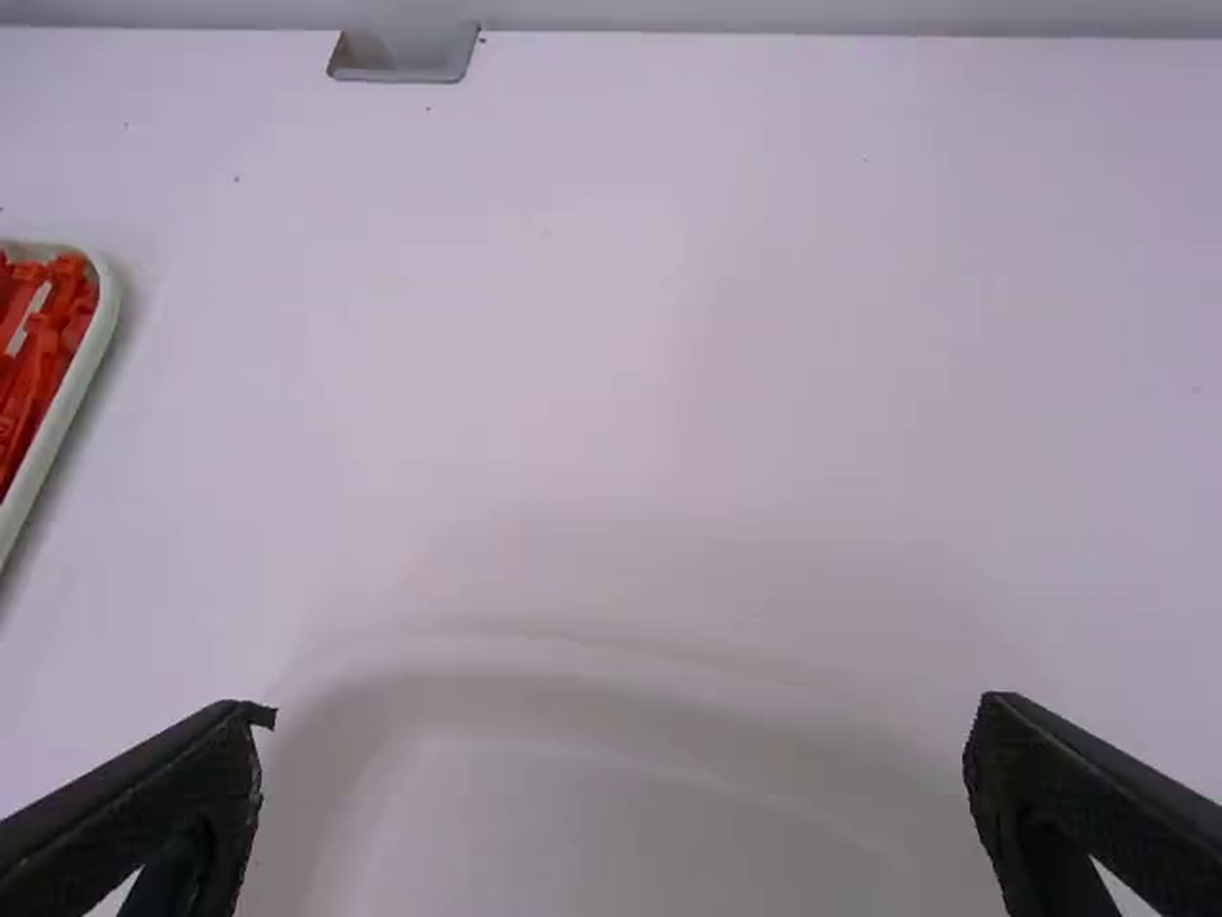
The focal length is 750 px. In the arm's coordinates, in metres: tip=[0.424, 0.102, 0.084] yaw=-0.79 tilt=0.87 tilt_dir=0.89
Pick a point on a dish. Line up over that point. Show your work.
Dish: at (611, 803)
Where the gripper would land: (674, 766)
Gap right in the image: about -0.017 m
Gap up in the image: about -0.009 m
Image right, in the arm's axes = (cos(yaw), sin(yaw)) = (cos(-0.79), sin(-0.79)) = (0.704, -0.710)
Image up, in the arm's axes = (-sin(yaw), cos(yaw)) = (0.710, 0.704)
Move = gap right * image right + gap up * image up = -0.017 * (0.704, -0.710) + (-0.009) * (0.710, 0.704) = (-0.018, 0.006) m
New position = tip + move = (0.424, 0.102) + (-0.018, 0.006) = (0.406, 0.108) m
Length of the move = sqrt((-0.018)^2 + 0.006^2) = 0.019 m
Lined up already (within 0.02 m)? 0.019 < 0.02, so yes
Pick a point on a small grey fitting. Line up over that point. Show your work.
Small grey fitting: at (401, 52)
Where the gripper would land: (674, 766)
Gap right in the image: about -0.113 m
Gap up in the image: about 0.304 m
Image right, in the arm's axes = (cos(yaw), sin(yaw)) = (cos(-0.79), sin(-0.79)) = (0.704, -0.710)
Image up, in the arm's axes = (-sin(yaw), cos(yaw)) = (0.710, 0.704)
Move = gap right * image right + gap up * image up = -0.113 * (0.704, -0.710) + 0.304 * (0.710, 0.704) = (0.136, 0.294) m
New position = tip + move = (0.424, 0.102) + (0.136, 0.294) = (0.560, 0.396) m
Length of the move = sqrt(0.136^2 + 0.294^2) = 0.324 m
Lined up already (within 0.02 m)? 0.324 >= 0.02, so no
